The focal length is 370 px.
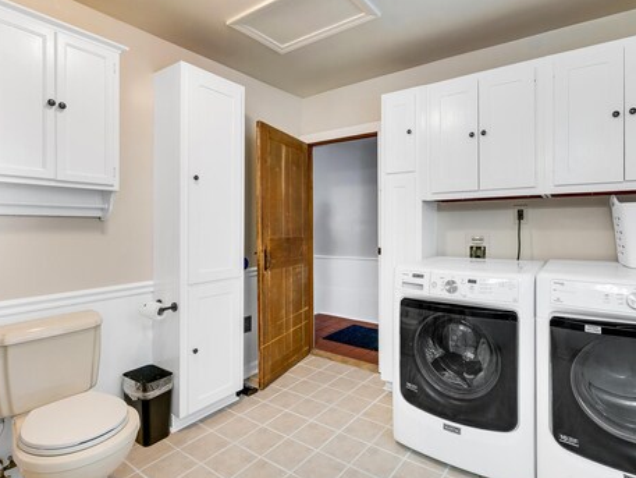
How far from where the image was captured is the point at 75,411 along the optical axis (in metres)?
1.67

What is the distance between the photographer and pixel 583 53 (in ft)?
6.17

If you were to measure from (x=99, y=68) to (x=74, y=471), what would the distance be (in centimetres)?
185

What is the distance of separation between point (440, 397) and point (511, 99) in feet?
5.72

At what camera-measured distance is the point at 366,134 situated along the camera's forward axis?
3.16 m

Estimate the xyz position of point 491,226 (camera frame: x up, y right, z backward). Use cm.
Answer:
(9, 124, -253)

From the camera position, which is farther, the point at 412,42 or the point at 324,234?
the point at 324,234

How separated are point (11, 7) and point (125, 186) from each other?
0.96 m

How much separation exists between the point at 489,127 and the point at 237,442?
2394mm

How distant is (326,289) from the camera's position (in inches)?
192

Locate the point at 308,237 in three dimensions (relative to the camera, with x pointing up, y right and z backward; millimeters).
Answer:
(17, -80, -3506)

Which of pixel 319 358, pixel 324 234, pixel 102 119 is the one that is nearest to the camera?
pixel 102 119

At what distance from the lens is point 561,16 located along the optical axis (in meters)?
2.11

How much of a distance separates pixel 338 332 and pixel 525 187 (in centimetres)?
267

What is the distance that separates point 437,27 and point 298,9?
0.90m

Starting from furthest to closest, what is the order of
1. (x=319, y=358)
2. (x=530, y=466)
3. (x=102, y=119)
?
(x=319, y=358) → (x=102, y=119) → (x=530, y=466)

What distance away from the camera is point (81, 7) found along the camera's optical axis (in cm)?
214

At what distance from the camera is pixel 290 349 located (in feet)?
10.6

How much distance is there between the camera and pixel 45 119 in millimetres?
1807

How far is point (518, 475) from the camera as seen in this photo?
168 centimetres

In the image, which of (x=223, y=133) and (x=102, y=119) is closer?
(x=102, y=119)

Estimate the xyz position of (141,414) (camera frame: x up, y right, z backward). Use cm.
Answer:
(-99, -100, -218)

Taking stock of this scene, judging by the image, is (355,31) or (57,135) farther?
(355,31)
